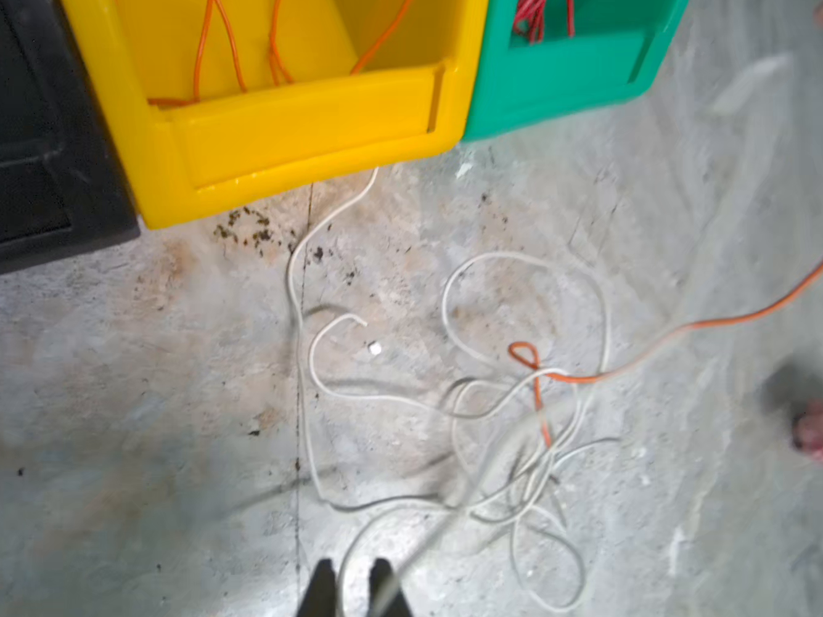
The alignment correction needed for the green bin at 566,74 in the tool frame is 9 centimetres to the right and 10 centimetres up.
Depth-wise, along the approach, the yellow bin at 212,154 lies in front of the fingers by 7 centimetres.
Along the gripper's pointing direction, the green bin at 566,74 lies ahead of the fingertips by 14 centimetres.
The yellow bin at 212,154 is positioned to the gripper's left.
